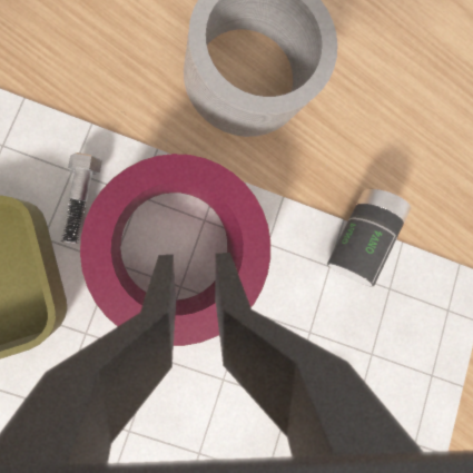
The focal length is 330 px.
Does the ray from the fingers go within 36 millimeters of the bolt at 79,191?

no

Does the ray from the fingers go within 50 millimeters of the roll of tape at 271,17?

no

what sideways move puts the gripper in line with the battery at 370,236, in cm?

right by 11.8 centimeters

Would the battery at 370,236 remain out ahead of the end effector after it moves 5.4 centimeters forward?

yes

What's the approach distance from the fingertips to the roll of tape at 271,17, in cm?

19.2 centimeters

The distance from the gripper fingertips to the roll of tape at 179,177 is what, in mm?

103 millimeters

